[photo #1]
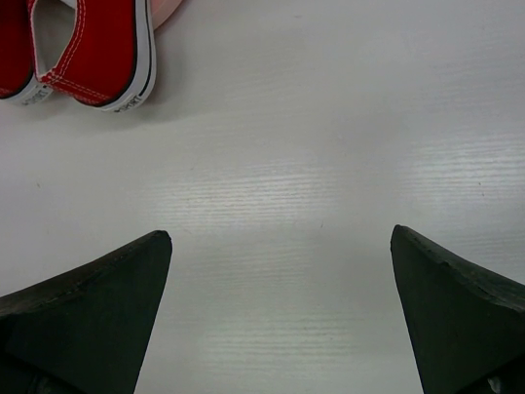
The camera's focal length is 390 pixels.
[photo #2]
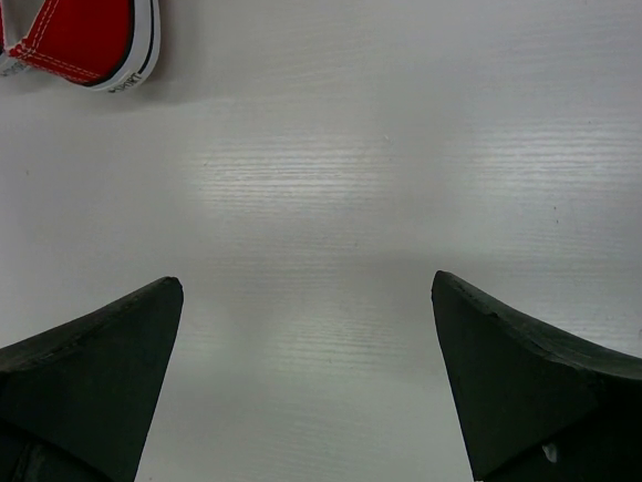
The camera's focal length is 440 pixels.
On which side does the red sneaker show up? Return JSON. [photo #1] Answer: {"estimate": "left"}
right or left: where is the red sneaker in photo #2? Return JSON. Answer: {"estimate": "left"}
